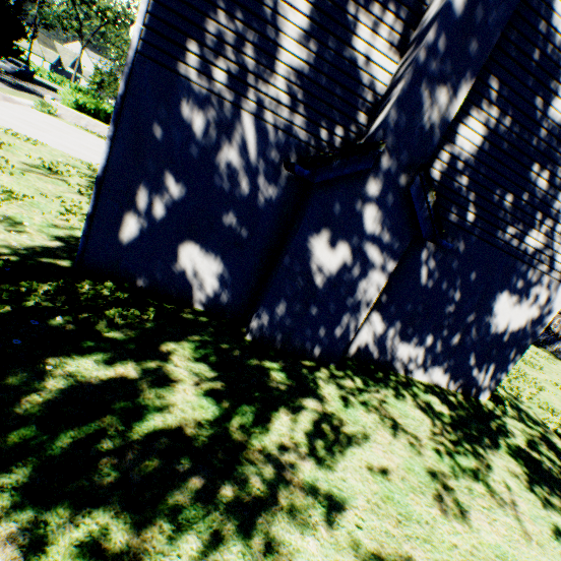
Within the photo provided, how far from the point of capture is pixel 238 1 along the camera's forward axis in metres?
4.77

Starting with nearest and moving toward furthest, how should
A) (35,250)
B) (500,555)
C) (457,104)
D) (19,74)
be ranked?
(500,555), (457,104), (35,250), (19,74)

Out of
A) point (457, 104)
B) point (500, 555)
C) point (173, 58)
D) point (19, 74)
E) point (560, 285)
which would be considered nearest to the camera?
point (500, 555)

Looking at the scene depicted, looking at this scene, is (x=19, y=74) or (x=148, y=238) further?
(x=19, y=74)

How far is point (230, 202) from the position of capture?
573 cm

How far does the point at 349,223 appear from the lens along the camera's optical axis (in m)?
5.59

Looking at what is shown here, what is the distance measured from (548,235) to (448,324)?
2783 millimetres

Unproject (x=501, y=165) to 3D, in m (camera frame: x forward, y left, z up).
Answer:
(6.32, -4.22, 2.18)

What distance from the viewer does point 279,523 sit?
9.92 feet

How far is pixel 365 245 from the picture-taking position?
5.79m

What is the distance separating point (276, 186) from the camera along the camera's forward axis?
18.9 feet

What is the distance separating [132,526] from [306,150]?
5442 mm

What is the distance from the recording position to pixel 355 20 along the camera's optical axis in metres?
5.08

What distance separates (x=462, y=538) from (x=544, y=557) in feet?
4.62

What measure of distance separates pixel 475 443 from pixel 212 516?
225 inches

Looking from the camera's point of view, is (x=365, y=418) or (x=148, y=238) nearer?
(x=365, y=418)

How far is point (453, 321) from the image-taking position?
7.53m

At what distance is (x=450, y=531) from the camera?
3.88m

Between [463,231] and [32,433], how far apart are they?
749 centimetres

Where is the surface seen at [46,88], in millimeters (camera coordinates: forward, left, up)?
(42801, 29892, 24329)

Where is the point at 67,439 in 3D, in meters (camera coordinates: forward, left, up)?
(2.90, 1.94, -1.46)

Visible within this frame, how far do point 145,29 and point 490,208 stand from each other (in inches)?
264
